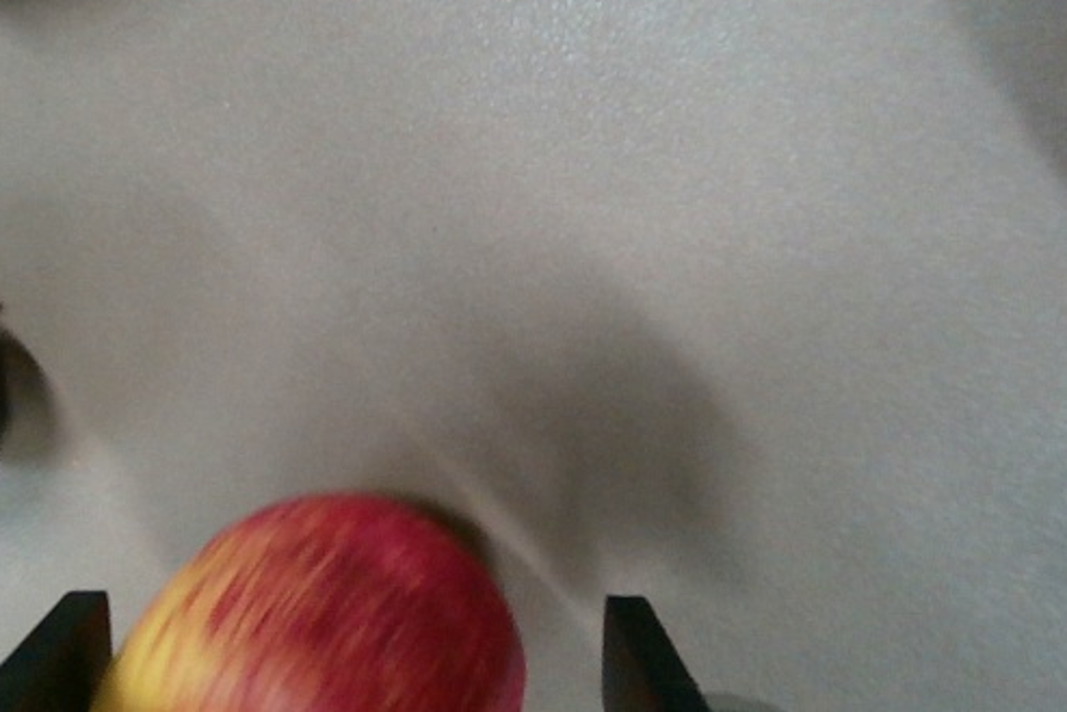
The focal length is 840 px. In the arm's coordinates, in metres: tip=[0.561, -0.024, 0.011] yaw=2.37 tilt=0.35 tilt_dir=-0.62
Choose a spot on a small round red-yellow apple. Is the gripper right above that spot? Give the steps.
Small round red-yellow apple: pixel (319, 680)
Going straight down, the gripper lands at: (388, 600)
Offset right in the image: about 0.014 m (measured parallel to the ground, though from here the point appears left of the landing spot)
Offset up in the image: about 0.020 m (measured parallel to the ground, though from here the point appears below the landing spot)
Image right, in the arm's axes = (cos(yaw), sin(yaw)) = (cos(2.37), sin(2.37)) = (-0.717, 0.697)
Image up, in the arm's axes = (-sin(yaw), cos(yaw)) = (-0.697, -0.717)
Move = offset right * image right + offset up * image up = 0.014 * (-0.717, 0.697) + 0.020 * (-0.697, -0.717) = (-0.024, -0.005) m
Target = tip + move = (0.561, -0.024) + (-0.024, -0.005) = (0.537, -0.029) m
Length of the move = sqrt((-0.024)^2 + (-0.005)^2) = 0.025 m
Lined up (within 0.02 m)? 0.025 >= 0.02, so no
